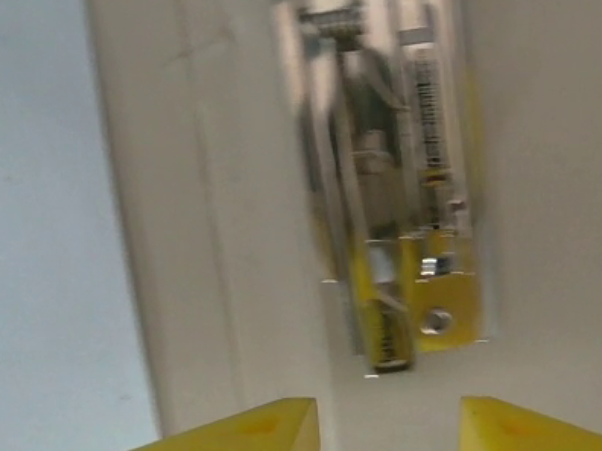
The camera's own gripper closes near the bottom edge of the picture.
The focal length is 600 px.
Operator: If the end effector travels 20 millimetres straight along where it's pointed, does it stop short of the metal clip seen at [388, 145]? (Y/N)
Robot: Y
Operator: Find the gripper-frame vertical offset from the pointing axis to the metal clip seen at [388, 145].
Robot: up by 30 millimetres
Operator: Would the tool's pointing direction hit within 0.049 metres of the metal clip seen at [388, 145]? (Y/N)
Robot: Y
